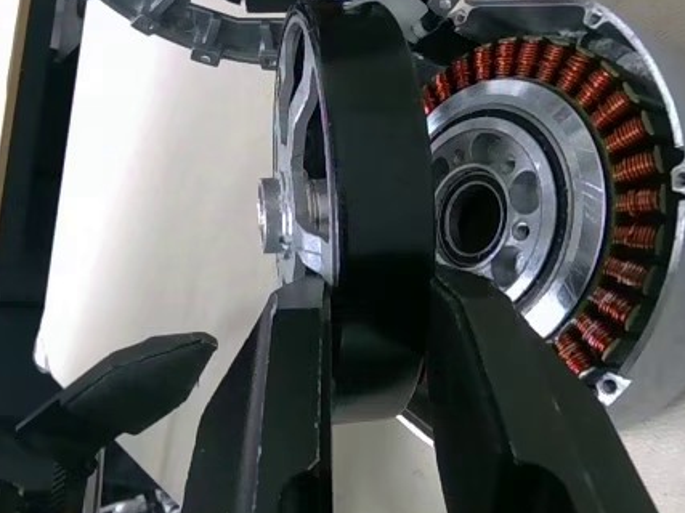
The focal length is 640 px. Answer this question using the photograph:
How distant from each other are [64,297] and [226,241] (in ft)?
1.018

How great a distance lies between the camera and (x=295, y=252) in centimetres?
12.0

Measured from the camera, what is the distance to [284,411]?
0.066 meters

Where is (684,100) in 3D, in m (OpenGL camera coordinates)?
(0.055, 0.025, -0.103)

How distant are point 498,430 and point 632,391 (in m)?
0.054

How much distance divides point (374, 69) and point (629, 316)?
0.197ft

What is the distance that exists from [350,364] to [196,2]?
102 millimetres

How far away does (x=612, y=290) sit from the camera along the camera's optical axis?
11.1 cm

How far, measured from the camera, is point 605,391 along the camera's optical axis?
0.108 m

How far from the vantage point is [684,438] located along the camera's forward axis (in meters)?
0.123

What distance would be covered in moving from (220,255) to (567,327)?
0.200m

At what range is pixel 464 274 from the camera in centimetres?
9.0

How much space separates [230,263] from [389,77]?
20.6cm

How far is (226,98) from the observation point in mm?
299

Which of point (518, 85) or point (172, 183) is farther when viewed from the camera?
point (172, 183)

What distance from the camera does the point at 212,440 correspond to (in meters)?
0.066

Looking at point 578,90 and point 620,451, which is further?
point 578,90

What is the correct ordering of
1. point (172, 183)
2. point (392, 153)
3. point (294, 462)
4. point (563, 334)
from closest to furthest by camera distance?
point (294, 462), point (392, 153), point (563, 334), point (172, 183)

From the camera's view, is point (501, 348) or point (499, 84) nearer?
point (501, 348)

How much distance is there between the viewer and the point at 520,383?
6.9cm

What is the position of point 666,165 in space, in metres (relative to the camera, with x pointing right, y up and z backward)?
(0.053, 0.015, -0.106)

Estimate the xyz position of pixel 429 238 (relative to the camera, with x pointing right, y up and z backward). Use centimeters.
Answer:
(1.1, 0.2, -8.4)

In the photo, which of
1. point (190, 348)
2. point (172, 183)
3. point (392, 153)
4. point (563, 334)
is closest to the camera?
point (392, 153)
